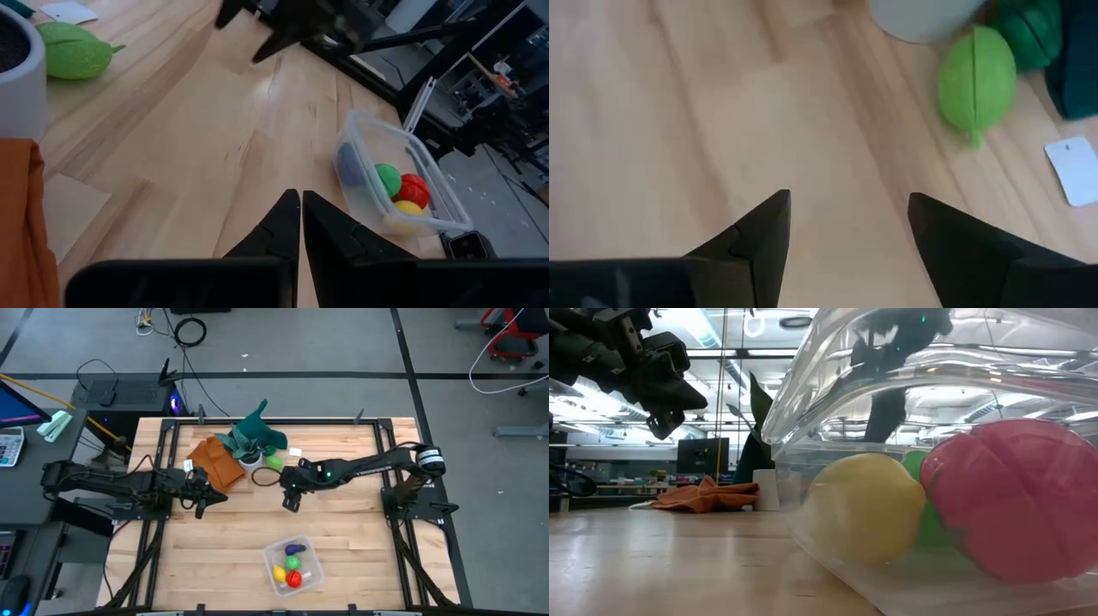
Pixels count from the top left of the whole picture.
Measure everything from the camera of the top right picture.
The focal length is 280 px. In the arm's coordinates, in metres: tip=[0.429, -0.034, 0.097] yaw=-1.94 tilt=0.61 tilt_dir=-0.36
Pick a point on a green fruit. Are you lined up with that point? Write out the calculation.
Green fruit: at (976, 81)
Where the gripper would land if lowered vertically: (836, 215)
Error right in the picture ≈ 0.092 m
Error up in the picture ≈ 0.085 m
Picture right, in the arm's axes = (cos(yaw), sin(yaw)) = (cos(-1.94), sin(-1.94)) = (-0.361, -0.933)
Picture up, in the arm's axes = (-sin(yaw), cos(yaw)) = (0.933, -0.361)
Move = error right · picture right + error up · picture up = 0.092 · (-0.361, -0.933) + 0.085 · (0.933, -0.361) = (0.046, -0.117) m
Target = tip + move = (0.429, -0.034) + (0.046, -0.117) = (0.475, -0.151) m
Distance to move = √(0.046² + (-0.117)²) = 0.126 m
Lined up (within 0.02 m)? 0.126 ≥ 0.02, so no
